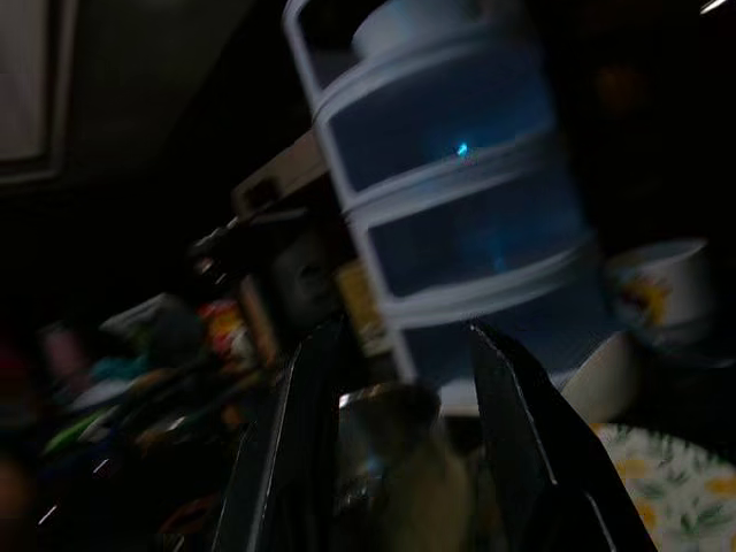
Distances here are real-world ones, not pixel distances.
Straight-line distance, the spot at (152,315) to the spot at (201,246): 16.2 in.
The nearer to the camera, of the spot at (547,132) and the spot at (625,388), is the spot at (625,388).
The estimated depth of the spot at (152,315) from the camera is 38.4 in.
The direct distance between the spot at (547,132) and the spot at (230,521) works out to 16.6 in.
